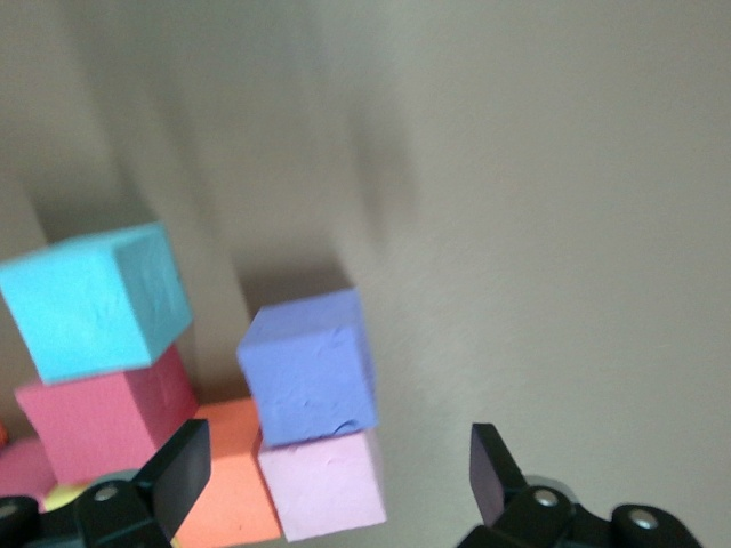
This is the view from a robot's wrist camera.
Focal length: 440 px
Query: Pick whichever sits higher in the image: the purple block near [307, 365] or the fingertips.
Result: The purple block near [307, 365]
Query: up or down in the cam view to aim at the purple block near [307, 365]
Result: Up
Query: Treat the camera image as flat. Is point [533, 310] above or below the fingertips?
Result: Above
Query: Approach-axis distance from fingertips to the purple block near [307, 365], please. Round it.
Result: About 6 cm
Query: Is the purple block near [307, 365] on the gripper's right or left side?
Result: Left
